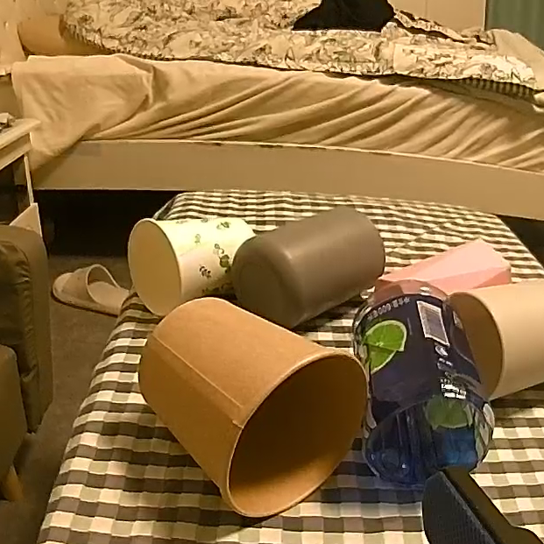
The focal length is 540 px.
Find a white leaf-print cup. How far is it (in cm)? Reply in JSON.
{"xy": [185, 263], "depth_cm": 36.2}
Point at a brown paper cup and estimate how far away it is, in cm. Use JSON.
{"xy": [246, 407], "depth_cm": 20.8}
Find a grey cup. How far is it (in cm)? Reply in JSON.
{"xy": [308, 263], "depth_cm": 35.3}
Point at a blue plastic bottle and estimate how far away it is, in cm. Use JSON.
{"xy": [422, 381], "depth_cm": 23.7}
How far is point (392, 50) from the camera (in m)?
1.212
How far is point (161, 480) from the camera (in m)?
0.266
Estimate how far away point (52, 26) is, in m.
1.533
